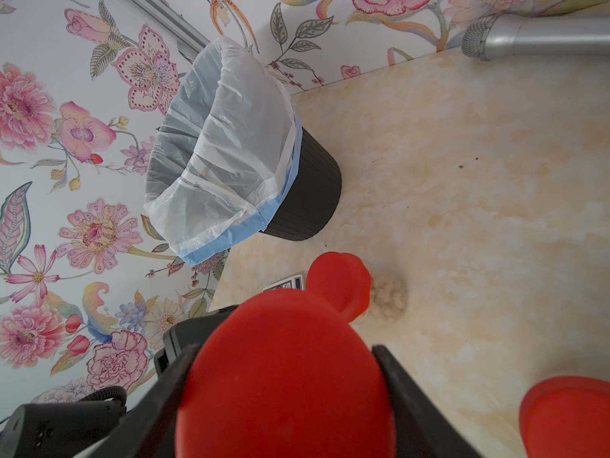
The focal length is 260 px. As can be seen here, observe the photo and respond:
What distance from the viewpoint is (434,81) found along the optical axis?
1.352ft

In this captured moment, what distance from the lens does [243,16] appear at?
1.551 ft

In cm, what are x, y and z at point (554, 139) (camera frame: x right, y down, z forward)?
(26.8, -9.0, 29.8)

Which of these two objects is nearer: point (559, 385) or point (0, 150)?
point (559, 385)

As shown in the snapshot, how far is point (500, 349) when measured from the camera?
284 millimetres

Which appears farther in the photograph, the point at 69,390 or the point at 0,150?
the point at 69,390

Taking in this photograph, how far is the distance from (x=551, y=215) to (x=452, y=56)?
26.1cm

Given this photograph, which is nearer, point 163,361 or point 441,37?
point 163,361

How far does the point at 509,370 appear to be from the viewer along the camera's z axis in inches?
10.85

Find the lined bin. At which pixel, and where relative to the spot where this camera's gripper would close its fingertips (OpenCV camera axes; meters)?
(305,189), offset (0.007, -0.105, 0.302)

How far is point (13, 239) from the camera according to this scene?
0.436 m

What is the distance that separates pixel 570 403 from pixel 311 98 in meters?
0.614

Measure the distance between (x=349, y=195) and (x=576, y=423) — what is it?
0.352m

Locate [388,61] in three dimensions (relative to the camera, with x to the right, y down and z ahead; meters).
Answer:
(0.149, -0.282, 0.465)

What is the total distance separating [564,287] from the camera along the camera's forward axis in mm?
266

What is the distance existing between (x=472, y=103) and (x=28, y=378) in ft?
3.044

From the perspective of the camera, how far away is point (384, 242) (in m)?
0.396

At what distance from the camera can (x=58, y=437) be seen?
15.6cm
